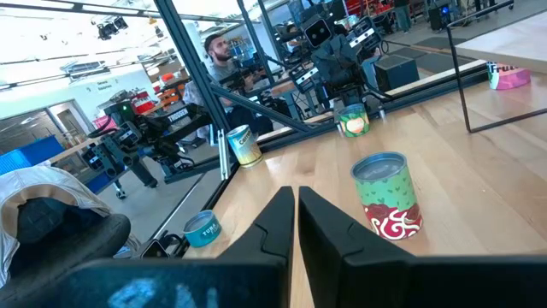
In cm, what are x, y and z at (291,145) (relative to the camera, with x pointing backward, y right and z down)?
(-77.4, 5.6, -2.1)

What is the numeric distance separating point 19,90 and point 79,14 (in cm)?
129.3

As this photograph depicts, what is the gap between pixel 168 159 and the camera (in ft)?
2.924

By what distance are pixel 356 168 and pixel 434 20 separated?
16.042ft

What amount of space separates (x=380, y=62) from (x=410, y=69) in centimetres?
35.5

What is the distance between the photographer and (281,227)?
7.0 centimetres

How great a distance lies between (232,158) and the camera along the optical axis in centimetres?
78.8

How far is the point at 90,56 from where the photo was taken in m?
3.966

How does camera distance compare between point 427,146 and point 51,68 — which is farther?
point 51,68

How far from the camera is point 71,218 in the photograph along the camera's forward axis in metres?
1.304

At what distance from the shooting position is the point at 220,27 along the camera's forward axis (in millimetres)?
4042

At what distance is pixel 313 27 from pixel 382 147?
10.64 inches

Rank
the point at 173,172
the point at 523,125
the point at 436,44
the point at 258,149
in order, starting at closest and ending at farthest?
1. the point at 523,125
2. the point at 258,149
3. the point at 173,172
4. the point at 436,44

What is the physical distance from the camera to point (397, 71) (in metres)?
2.340

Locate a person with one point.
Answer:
(224, 51)

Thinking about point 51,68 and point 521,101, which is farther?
point 51,68

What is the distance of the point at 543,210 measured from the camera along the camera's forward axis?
0.900 ft

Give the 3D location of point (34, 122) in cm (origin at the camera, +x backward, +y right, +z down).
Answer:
(-353.7, -308.0, -38.5)
